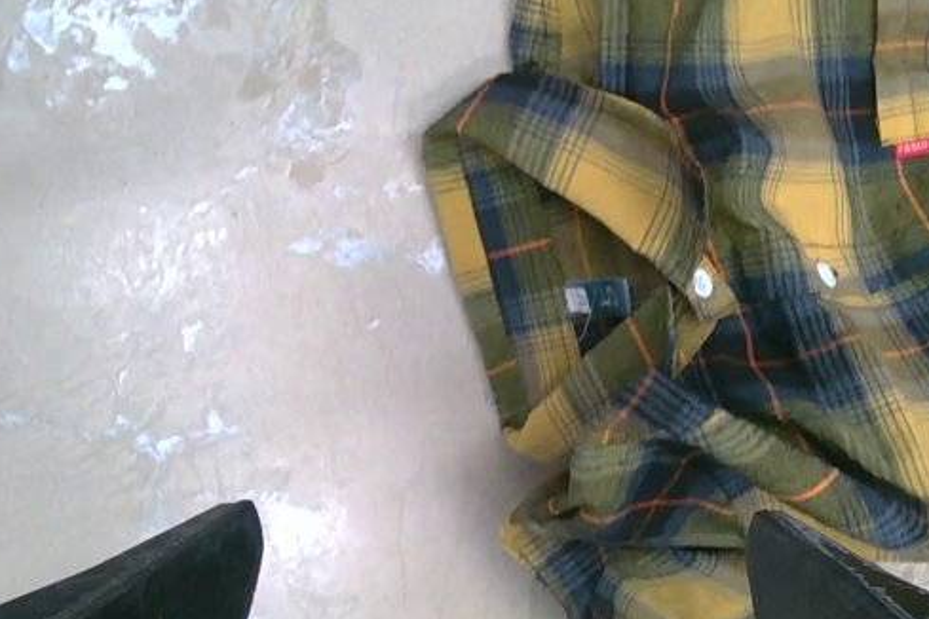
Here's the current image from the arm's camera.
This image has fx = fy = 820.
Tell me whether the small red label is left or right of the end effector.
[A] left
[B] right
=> B
